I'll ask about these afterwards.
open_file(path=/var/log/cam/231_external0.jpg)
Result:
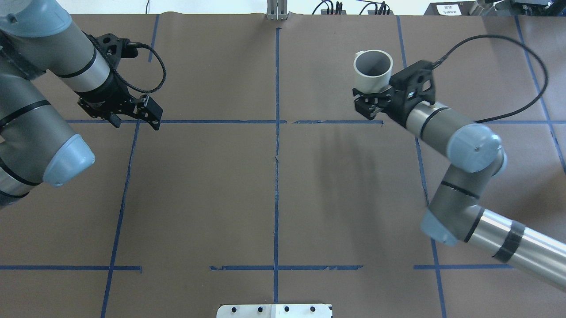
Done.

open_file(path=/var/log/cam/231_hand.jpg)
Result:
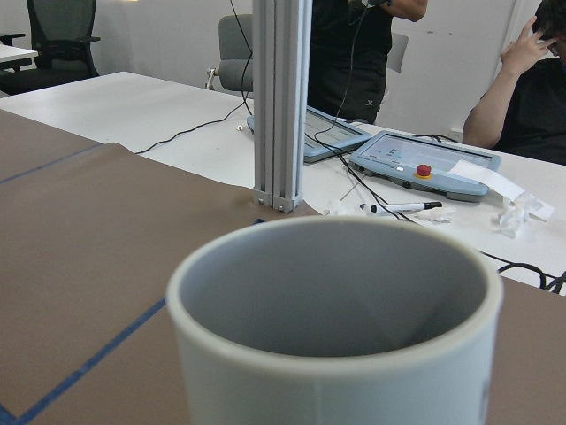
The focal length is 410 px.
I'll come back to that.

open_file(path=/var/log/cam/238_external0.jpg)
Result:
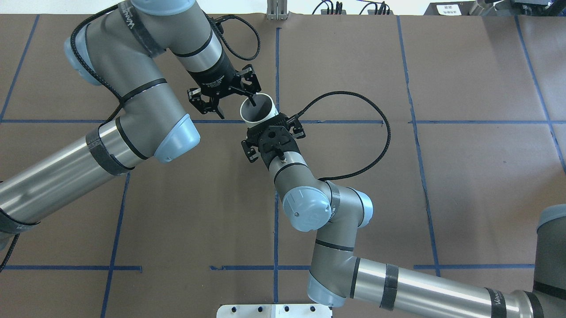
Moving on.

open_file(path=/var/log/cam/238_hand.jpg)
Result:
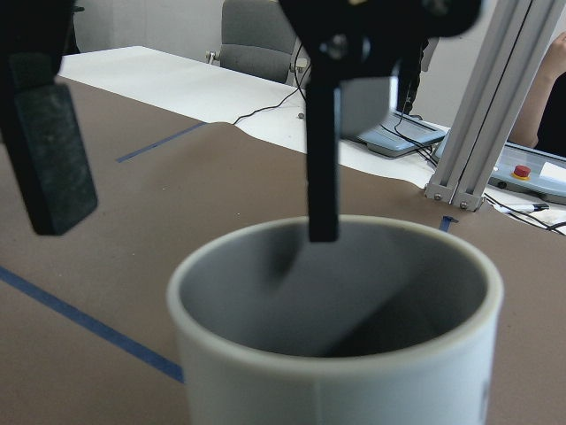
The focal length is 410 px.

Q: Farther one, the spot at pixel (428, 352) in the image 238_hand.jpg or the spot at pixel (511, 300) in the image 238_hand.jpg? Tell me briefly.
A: The spot at pixel (511, 300) in the image 238_hand.jpg.
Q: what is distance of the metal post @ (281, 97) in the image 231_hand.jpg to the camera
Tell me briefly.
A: About 0.491 m.
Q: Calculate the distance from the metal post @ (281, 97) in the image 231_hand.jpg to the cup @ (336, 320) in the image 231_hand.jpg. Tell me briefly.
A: Close to 0.404 m.
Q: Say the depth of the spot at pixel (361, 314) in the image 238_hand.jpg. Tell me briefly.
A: Maybe 0.151 m.
